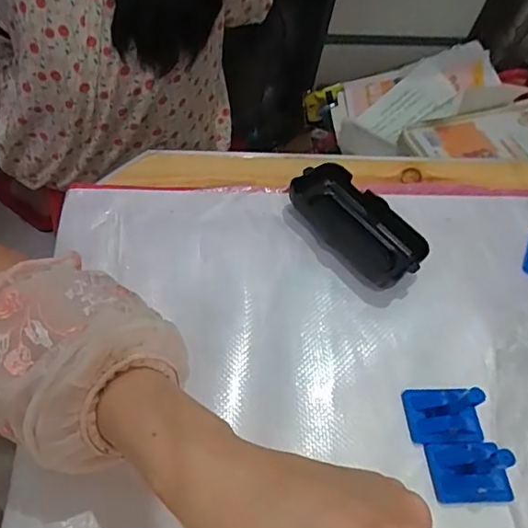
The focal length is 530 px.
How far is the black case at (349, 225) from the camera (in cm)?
40.7
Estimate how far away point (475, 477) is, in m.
0.29
